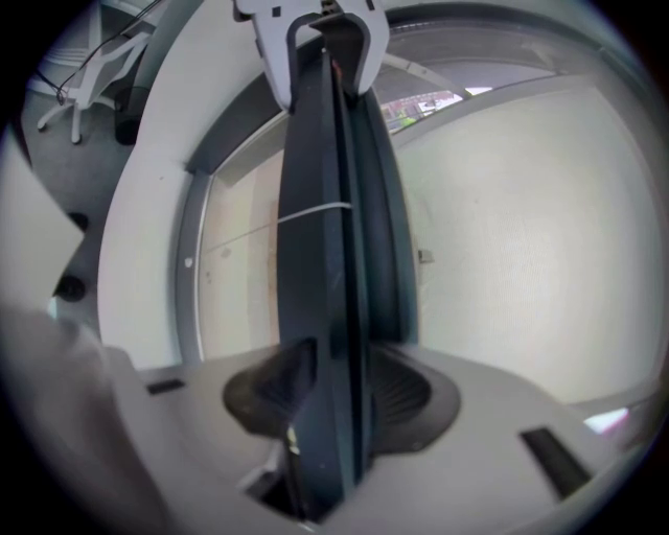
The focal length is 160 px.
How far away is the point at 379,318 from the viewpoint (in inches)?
4.33

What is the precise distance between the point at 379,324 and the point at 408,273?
0.139 feet

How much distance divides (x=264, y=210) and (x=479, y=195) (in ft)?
2.284

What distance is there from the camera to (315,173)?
136 millimetres

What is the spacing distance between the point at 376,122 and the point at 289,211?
123 mm

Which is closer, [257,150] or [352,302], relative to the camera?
[352,302]

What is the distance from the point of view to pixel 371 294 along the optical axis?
11.3 centimetres

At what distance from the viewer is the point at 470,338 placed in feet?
0.915

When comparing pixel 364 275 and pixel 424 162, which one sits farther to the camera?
pixel 424 162

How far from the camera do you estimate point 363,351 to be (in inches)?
4.24

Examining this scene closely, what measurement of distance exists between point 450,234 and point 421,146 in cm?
28.8

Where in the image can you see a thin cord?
(331,205)

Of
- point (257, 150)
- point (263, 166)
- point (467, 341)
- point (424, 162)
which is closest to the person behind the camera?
point (467, 341)

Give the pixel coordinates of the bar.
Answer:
(324, 261)

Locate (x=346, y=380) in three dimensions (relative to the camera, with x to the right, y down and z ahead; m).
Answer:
(0.007, 0.093, 0.108)

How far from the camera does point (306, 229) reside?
0.451ft

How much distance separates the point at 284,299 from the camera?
0.148 metres

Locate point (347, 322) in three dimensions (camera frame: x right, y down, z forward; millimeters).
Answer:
(7, 44, 113)

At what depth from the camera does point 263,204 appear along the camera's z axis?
59.4cm
